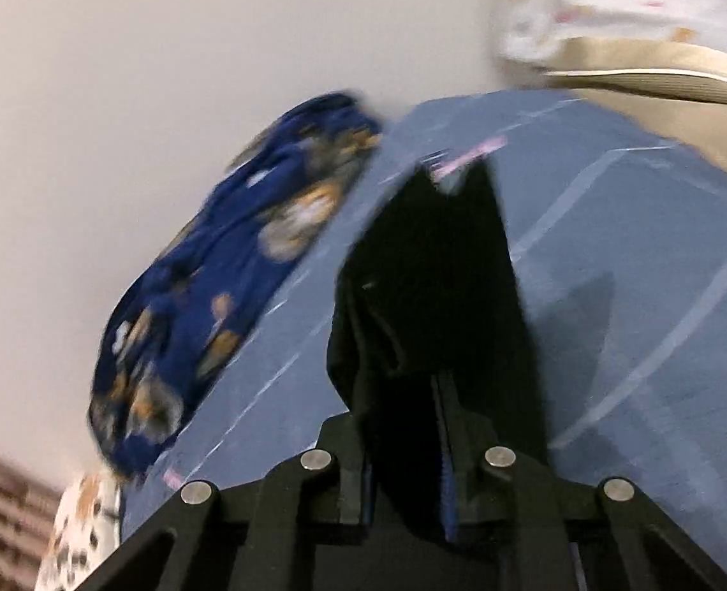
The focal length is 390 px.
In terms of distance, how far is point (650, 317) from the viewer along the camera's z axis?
0.161 metres

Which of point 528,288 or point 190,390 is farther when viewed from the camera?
point 190,390

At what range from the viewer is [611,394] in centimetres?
16.1

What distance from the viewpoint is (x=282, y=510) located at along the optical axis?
0.211ft

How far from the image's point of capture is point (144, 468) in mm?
658

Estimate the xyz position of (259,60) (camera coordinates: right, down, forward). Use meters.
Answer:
(-0.182, -0.384, 0.552)

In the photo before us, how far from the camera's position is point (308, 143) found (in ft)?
1.838

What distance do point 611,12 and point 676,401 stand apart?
1.653ft

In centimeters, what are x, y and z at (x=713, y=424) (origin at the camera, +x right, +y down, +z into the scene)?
(14.8, 5.9, 11.2)

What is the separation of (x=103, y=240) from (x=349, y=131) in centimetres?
51.6

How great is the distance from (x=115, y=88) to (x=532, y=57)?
2.331 feet

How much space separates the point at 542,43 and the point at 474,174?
0.542 metres

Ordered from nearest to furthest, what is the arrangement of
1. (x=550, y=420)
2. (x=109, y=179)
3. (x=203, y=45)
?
1. (x=550, y=420)
2. (x=203, y=45)
3. (x=109, y=179)

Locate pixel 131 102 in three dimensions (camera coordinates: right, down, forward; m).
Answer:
(-0.412, -0.325, 0.533)

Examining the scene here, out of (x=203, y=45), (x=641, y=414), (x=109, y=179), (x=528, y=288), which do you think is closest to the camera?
(x=641, y=414)

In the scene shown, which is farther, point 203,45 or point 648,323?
point 203,45

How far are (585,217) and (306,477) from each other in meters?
0.233

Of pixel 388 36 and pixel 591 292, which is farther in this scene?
pixel 388 36

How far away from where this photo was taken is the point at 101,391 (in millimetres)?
623

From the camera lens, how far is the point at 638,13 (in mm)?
300

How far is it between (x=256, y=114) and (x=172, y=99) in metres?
0.156

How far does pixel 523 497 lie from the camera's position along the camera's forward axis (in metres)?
0.063

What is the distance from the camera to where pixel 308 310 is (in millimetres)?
460
